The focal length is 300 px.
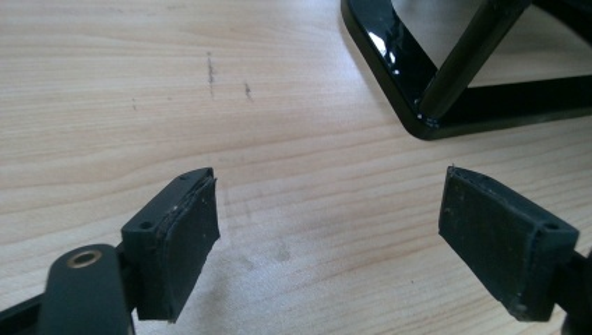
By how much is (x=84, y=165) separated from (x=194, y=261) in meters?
0.101

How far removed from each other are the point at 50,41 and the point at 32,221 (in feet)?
0.409

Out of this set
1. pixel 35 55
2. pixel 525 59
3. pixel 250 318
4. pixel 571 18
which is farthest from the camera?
pixel 571 18

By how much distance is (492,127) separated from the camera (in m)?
0.189

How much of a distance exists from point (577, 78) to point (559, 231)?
0.228 metres

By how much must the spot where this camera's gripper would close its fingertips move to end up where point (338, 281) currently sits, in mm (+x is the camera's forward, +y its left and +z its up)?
(16, -9, -41)

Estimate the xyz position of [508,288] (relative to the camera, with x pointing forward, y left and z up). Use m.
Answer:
(0.071, -0.050, -0.028)

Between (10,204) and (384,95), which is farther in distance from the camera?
(384,95)

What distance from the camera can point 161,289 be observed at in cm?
6.6

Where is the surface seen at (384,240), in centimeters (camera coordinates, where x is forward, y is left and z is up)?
(14.3, -4.2, -3.4)

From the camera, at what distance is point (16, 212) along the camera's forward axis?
0.129 meters

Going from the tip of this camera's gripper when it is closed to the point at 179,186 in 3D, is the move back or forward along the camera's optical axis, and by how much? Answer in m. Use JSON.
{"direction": "back", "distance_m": 0.030}

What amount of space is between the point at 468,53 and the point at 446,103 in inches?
1.22

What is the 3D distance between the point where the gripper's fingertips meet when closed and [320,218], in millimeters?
36

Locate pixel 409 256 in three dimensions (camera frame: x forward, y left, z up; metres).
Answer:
(0.140, -0.053, -0.041)

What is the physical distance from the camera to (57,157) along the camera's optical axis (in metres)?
0.145

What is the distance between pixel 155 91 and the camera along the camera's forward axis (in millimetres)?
176

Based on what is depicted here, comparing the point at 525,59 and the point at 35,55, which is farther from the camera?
the point at 525,59

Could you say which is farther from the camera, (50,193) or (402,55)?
(402,55)

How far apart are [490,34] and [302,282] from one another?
13.5 centimetres

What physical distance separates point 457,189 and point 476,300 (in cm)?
7.5

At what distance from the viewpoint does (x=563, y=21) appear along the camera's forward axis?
28.2 cm

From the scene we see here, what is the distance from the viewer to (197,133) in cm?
16.3

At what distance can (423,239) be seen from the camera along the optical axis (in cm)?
14.6

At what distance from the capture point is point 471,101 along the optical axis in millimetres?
186

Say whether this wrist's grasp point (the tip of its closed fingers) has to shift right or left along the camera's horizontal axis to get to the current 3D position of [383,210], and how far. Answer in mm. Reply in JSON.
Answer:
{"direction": "right", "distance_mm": 34}

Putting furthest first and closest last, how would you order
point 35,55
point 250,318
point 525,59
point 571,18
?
point 571,18
point 525,59
point 35,55
point 250,318
